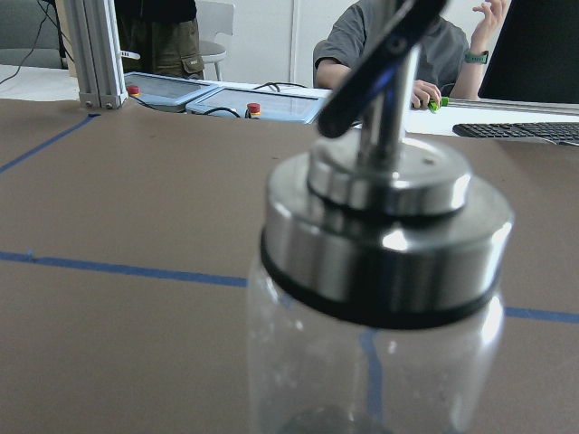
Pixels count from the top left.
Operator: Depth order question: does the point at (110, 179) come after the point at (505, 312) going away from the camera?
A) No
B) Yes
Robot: B)
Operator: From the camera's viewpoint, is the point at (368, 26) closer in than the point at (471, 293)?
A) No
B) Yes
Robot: A)
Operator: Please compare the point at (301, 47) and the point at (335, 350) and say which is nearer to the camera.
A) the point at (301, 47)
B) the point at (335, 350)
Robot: B)
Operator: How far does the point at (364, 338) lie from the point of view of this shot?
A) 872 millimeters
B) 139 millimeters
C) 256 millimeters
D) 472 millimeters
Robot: B)
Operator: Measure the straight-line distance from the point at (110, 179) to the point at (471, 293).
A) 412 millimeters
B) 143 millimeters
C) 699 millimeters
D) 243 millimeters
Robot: A)
